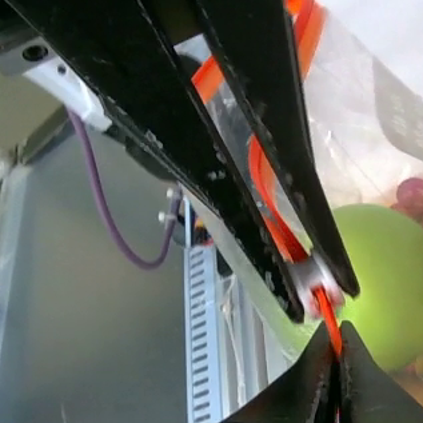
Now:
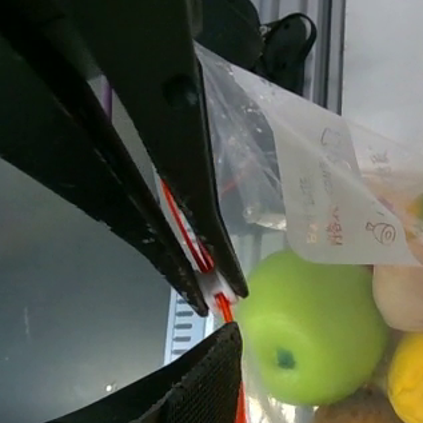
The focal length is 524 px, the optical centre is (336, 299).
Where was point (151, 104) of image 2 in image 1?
moved
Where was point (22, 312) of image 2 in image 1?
[59, 410]
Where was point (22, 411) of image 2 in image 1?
out of view
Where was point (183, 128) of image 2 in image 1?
moved
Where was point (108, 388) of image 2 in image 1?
out of view
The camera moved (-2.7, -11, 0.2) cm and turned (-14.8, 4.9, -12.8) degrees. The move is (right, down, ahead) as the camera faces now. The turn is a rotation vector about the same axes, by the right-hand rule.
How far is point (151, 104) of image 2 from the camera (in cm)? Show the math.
In image 1: it moved, so can't triangulate
Estimated depth ~ 11.5 cm
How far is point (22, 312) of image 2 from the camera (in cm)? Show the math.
In image 1: (59, 410)
Lens distortion: too large to triangulate
Estimated depth ~ 53.3 cm
